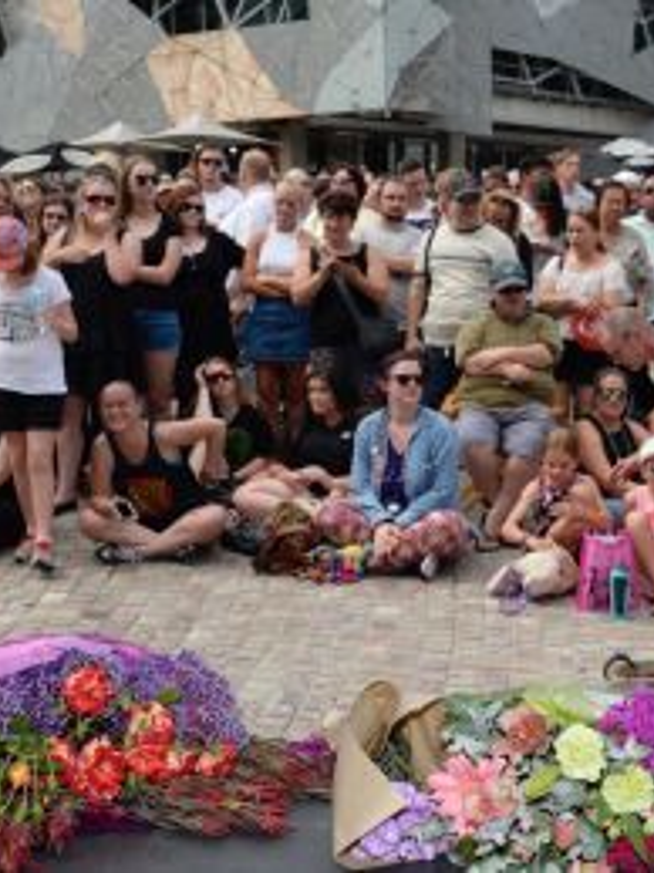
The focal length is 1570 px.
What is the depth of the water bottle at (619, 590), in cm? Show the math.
Endpoints: (619, 563), (620, 617)
Actual size ≈ 24.7 cm
Size in pixels = √((620 − 619)² + (617 − 563)²) = 54 px
Depth = focal length × actual size / size in pixels = 1570 × 24.7 / 54 = 718.1 cm
